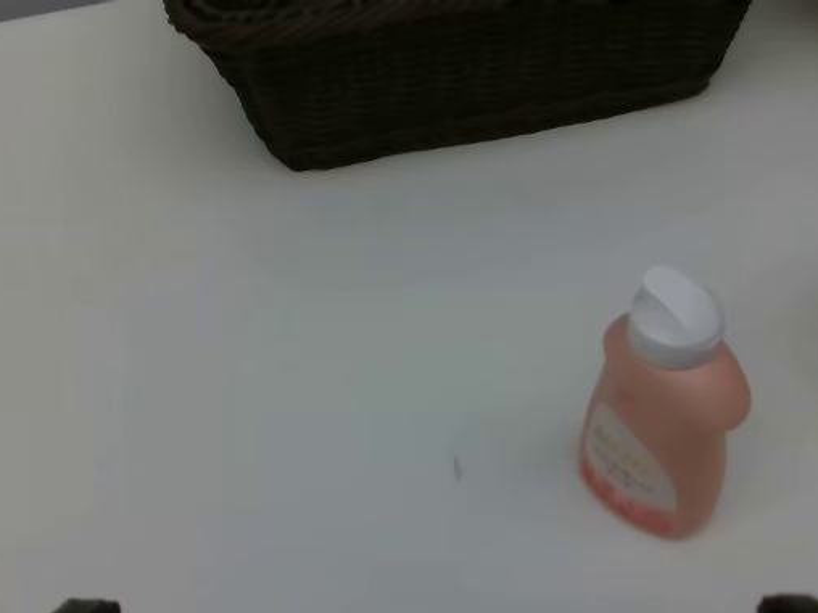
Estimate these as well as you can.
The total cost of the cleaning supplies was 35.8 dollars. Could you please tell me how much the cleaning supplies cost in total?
35.8 dollars
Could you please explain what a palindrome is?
A palindrome is a word or phrase that reads the same forwards and backwards, such as "level".
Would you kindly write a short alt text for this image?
A peach-coloured bottle with a white cap sits on a pale surface near a dark woven basket.
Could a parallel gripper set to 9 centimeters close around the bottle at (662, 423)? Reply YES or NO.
YES.
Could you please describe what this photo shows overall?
The photo looks down on a pale, smooth surface with a dark woven basket along the top edge. A peach-coloured bottle with a white cap and a label stands toward the right. Much of the surface is empty, and small dark tips are just visible at the bottom corners.
